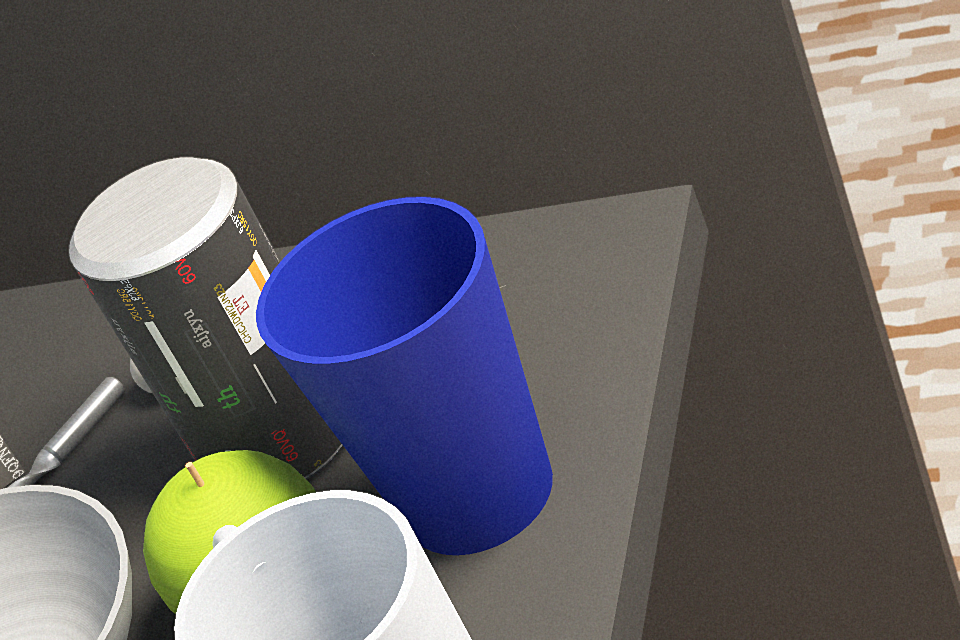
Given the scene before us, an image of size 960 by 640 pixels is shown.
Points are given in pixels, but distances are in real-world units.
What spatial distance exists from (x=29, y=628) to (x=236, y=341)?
0.140 m

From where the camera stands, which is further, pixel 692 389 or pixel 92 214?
pixel 692 389

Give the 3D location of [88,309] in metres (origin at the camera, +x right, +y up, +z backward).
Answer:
(-0.180, 0.005, -0.897)

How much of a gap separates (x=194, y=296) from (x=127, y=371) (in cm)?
17.1

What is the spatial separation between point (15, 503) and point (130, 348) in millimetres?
78

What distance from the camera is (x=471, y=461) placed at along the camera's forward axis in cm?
66.1

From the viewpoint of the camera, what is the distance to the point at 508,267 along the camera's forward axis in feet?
2.661

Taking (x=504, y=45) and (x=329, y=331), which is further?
(x=504, y=45)

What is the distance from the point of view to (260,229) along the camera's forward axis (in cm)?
71.6

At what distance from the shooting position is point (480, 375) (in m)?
0.645

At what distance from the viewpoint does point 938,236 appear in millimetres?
1784

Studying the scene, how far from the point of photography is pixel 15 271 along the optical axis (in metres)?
1.219

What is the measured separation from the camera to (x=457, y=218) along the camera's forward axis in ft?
2.171

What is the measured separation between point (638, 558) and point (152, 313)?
7.55 inches

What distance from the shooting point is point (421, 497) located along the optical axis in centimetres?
67.1

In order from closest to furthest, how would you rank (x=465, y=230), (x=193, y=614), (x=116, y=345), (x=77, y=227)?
(x=193, y=614) → (x=465, y=230) → (x=77, y=227) → (x=116, y=345)

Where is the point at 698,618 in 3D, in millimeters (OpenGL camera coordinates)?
(148, -202, -1324)

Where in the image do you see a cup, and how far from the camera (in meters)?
[420, 387], 0.632 meters
